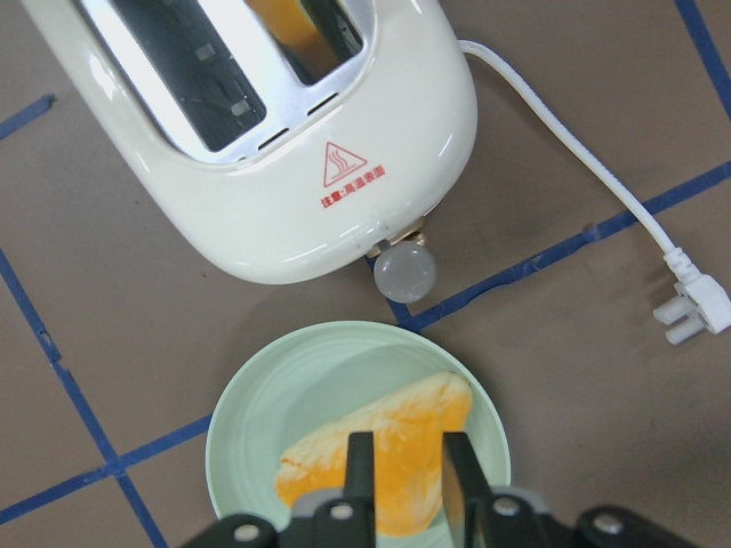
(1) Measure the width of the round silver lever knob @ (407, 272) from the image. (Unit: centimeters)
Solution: About 2.5 centimeters across.
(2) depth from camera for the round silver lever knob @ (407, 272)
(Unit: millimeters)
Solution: Looks like 204 millimeters.
